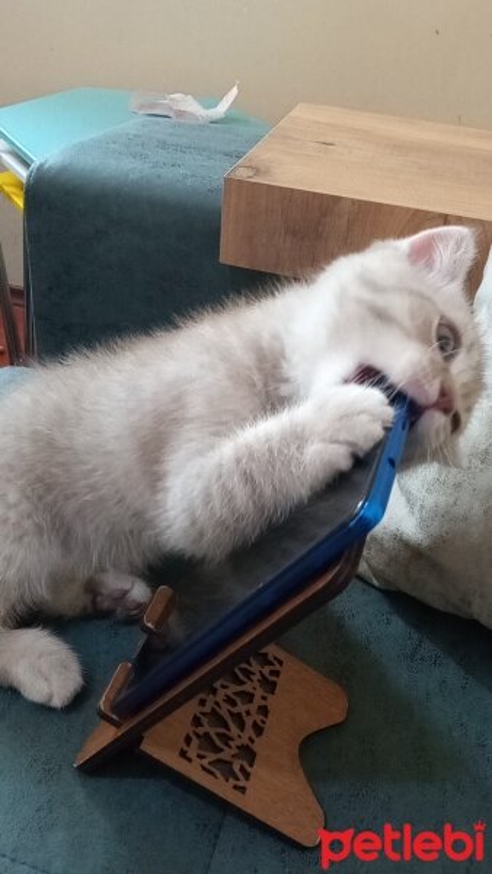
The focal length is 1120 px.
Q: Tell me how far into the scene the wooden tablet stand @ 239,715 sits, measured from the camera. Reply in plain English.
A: Relative to the camera, the wooden tablet stand @ 239,715 sits at a depth of 49.3cm.
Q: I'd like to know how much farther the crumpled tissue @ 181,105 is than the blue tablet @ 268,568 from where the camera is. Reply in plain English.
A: The depth of the crumpled tissue @ 181,105 exceeds that of the blue tablet @ 268,568 by 45.7cm.
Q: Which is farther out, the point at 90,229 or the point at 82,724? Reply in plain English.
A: Of the point at 90,229 and the point at 82,724, the more remote from the camera is the point at 90,229.
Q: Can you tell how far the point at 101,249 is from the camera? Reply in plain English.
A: The distance from the camera to the point at 101,249 is 70.4cm.
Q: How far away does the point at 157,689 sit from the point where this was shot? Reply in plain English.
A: Measured from the camera, the point at 157,689 is 43.6cm away.
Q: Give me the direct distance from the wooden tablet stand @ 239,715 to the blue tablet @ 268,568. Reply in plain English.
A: A straight line from the wooden tablet stand @ 239,715 to the blue tablet @ 268,568 would be 11.5cm long.
